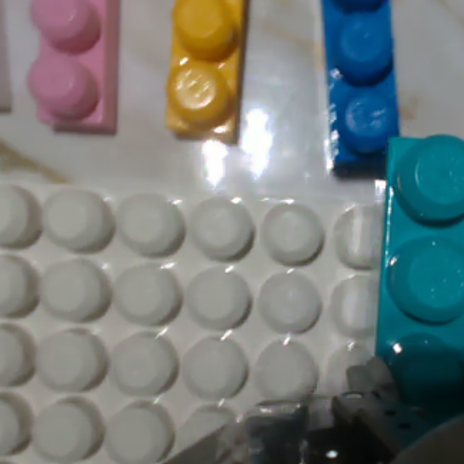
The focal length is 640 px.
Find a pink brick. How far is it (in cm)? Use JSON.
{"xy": [72, 80], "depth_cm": 28.4}
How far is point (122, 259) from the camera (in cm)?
29.8
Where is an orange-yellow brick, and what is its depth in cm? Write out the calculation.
Position in the image: (196, 59)
Edges: (171, 51), (244, 56)
Apparent span = √((244 − 171)² + (56 − 51)²) = 73 px
Actual span ≈ 3.4 cm
Distance from the camera = focal length × actual span / apparent span = 640 × 3.4 / 73 = 29.8 cm
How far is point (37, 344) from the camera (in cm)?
29.6
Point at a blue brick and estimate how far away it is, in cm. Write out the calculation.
Position in the image: (367, 72)
Edges: (327, 74), (393, 69)
Apparent span = √((393 − 327)² + (74 − 69)²) = 66 px
Actual span ≈ 2.9 cm
Distance from the camera = focal length × actual span / apparent span = 640 × 2.9 / 66 = 28.1 cm
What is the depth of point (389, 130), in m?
0.269
